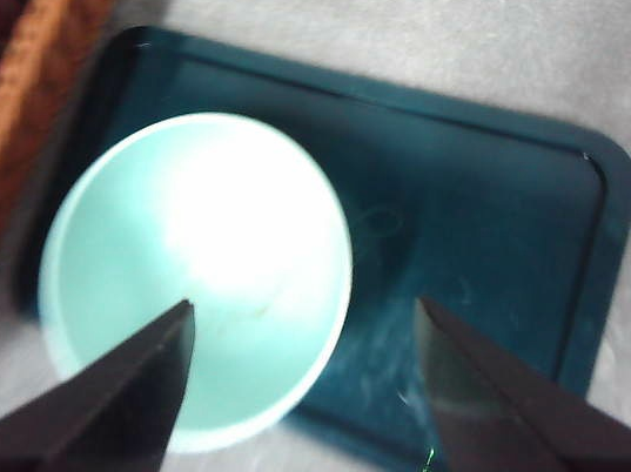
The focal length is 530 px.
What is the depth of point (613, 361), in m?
0.218
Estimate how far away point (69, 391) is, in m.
0.082
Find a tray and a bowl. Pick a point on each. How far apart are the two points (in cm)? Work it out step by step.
Tray: pixel (489, 210), depth ≈ 23.5 cm
Bowl: pixel (207, 208), depth ≈ 25.6 cm
Offset across the image ≈ 12.9 cm
Depth offset = 25.6 − 23.5 = 2.1 cm
Straight-line distance = √(offset across the image² + depth offset²) = √(12.9² + 2.1²) = 13.1 cm
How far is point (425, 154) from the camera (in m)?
0.245
